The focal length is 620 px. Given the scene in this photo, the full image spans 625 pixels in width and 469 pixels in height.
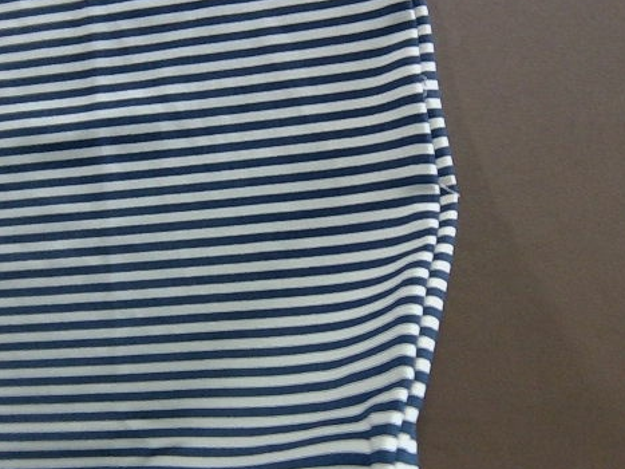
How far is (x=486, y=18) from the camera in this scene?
7.92 inches

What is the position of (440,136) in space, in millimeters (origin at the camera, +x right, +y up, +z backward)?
(42, 32, -201)

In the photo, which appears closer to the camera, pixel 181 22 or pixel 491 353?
pixel 491 353

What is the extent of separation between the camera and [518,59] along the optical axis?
7.86 inches

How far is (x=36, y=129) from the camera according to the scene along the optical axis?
0.22m

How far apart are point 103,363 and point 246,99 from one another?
10.3 cm

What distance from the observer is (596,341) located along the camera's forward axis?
0.638 ft

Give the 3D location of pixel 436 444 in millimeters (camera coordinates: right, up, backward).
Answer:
(40, -67, -200)

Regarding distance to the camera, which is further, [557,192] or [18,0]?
[18,0]

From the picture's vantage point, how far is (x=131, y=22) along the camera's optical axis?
0.731 feet

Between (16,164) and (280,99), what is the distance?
0.10m

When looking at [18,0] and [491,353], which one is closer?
[491,353]

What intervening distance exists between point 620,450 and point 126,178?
184 millimetres

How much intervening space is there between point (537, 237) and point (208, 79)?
0.12 m

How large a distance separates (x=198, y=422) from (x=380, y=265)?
0.259 feet

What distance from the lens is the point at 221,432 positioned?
202mm

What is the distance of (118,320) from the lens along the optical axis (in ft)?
0.70

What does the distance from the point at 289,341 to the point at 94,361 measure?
69 millimetres

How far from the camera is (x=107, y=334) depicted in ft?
0.71

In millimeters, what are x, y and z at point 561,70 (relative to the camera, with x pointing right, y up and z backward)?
(81, 53, -198)

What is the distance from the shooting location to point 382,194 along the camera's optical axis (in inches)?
8.09
